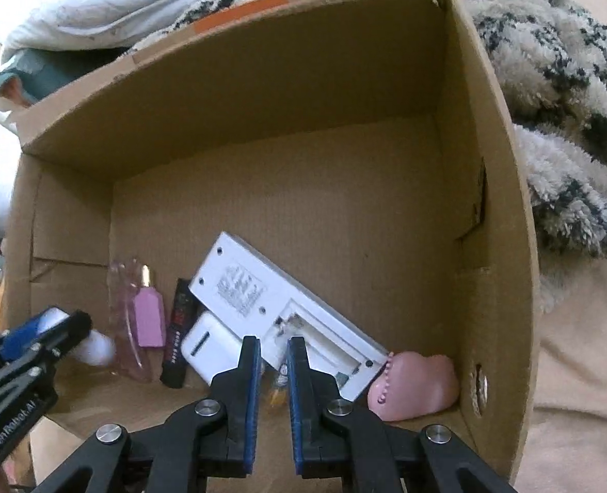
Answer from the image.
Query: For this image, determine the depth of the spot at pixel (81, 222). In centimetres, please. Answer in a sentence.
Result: The estimated depth of the spot at pixel (81, 222) from the camera is 21.5 cm.
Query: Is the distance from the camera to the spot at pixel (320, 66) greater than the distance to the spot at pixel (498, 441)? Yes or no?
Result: Yes.
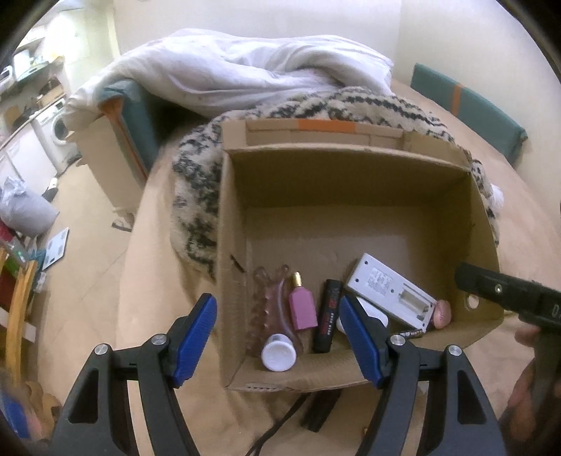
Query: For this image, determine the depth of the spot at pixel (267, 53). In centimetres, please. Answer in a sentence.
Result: The estimated depth of the spot at pixel (267, 53) from the camera is 50.3 cm.
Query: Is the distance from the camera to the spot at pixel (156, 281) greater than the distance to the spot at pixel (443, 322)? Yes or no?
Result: Yes.
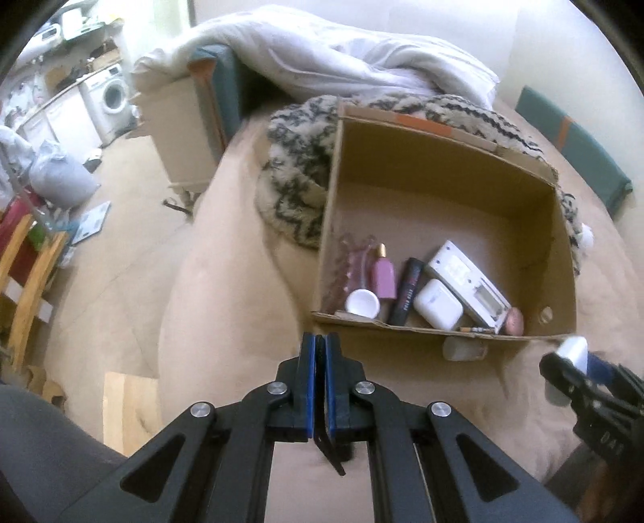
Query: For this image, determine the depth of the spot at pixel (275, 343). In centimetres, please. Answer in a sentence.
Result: The estimated depth of the spot at pixel (275, 343) from the camera is 23.0 cm.
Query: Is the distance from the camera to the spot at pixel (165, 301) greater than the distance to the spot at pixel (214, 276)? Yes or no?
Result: Yes.
